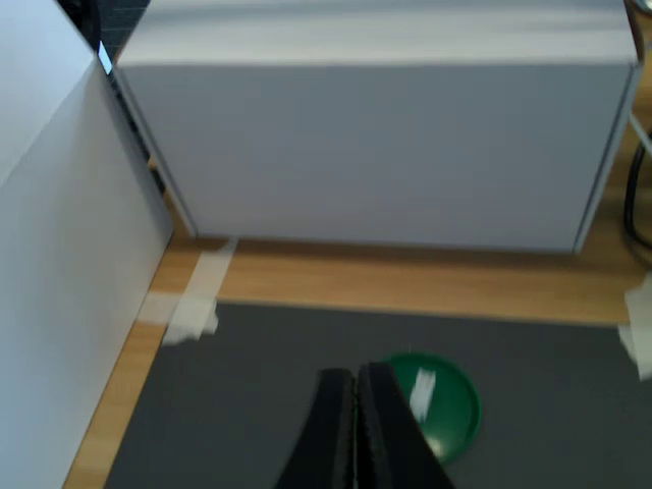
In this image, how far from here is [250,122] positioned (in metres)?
0.463

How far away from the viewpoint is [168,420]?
458mm

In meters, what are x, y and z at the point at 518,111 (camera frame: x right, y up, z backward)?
(0.129, 0.089, -0.418)

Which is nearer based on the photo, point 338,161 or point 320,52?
point 320,52

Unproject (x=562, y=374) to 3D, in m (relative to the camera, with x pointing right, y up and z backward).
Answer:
(0.169, -0.093, -0.447)

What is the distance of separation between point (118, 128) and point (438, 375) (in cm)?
31.1

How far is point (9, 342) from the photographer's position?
373 mm

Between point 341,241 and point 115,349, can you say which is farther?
point 341,241

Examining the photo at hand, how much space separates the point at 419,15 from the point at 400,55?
0.163ft

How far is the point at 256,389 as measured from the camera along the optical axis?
46.7cm

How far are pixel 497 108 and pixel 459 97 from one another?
0.027 meters

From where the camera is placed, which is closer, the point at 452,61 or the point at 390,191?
the point at 452,61

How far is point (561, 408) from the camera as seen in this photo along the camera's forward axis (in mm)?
431

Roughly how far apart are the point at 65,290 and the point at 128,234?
0.094 m

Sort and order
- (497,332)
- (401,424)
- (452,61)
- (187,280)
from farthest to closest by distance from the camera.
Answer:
(187,280), (497,332), (452,61), (401,424)

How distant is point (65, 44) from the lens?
426mm

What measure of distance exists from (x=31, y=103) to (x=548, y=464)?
0.403m

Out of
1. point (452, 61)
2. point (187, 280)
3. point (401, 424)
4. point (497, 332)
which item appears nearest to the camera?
point (401, 424)

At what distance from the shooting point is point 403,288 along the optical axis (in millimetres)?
516

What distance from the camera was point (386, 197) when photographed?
19.88 inches

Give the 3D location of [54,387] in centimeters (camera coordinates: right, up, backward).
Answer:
(-18.2, -9.6, -41.7)

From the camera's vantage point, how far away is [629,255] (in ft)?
1.679

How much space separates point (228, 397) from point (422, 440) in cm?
34.7
